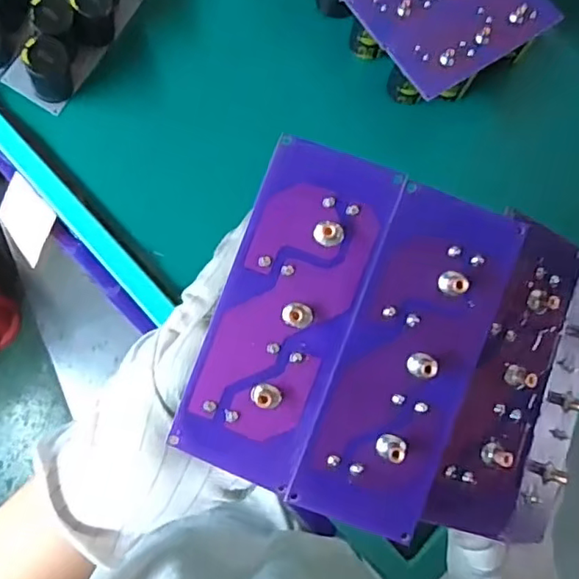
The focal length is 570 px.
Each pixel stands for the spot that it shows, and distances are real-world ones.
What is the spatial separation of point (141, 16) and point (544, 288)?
0.421 metres

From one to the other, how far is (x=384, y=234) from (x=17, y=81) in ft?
1.304

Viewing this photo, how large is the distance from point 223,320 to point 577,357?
18.1 centimetres

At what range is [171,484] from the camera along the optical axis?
0.256 m

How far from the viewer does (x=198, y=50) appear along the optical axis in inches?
20.24

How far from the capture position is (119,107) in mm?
503

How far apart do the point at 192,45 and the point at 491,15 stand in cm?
25.9

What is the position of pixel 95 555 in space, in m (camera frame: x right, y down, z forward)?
(-0.088, 0.120, 0.265)

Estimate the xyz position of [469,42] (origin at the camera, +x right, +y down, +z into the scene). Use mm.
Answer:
(143, -197, 453)

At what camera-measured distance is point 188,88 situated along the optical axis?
51.8 cm

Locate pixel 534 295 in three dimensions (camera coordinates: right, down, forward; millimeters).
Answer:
(110, 2, 264)

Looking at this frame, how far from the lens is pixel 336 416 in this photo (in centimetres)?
23.5

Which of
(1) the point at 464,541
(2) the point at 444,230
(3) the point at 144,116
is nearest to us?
(2) the point at 444,230

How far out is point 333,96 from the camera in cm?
53.6

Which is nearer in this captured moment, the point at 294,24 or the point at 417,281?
the point at 417,281

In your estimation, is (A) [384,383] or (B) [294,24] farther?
(B) [294,24]

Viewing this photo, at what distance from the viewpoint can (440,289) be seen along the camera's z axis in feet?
0.770

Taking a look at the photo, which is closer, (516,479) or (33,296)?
(516,479)

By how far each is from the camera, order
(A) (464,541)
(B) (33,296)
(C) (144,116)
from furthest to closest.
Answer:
(B) (33,296) > (C) (144,116) > (A) (464,541)

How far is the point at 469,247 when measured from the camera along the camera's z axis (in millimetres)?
234

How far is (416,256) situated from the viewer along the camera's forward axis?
23.2cm

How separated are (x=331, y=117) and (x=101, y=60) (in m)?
0.216

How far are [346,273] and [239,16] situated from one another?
0.383 metres
